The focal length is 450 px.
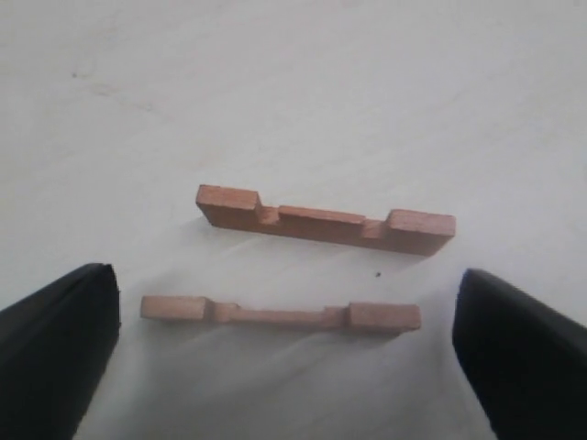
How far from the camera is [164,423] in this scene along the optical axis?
0.430ft

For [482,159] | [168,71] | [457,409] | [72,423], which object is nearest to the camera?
[72,423]

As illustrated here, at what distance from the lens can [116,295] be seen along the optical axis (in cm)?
12.0

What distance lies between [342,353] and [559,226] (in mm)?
80

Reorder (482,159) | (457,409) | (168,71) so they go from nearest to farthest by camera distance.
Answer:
1. (457,409)
2. (482,159)
3. (168,71)

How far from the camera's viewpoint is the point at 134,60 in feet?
0.580

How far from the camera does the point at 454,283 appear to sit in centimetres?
14.0

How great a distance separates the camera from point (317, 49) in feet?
0.570

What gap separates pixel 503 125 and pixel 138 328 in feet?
0.455

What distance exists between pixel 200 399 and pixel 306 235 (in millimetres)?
57

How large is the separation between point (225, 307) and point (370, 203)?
0.189ft

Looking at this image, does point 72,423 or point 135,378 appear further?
point 135,378

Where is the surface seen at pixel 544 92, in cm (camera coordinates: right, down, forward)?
(9.0, -3.8, 16.2)

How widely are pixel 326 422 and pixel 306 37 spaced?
0.443ft

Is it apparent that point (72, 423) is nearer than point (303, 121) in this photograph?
Yes

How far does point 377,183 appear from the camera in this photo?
15.3cm

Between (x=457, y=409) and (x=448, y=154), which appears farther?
(x=448, y=154)

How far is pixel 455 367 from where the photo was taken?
0.132 metres

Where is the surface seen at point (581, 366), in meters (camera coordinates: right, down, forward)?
(0.047, 0.027, 0.073)

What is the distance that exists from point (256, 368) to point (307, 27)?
0.414 feet

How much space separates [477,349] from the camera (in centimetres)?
10.8

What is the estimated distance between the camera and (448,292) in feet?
0.457

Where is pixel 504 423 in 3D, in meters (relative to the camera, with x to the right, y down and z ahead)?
(0.045, 0.048, 0.097)
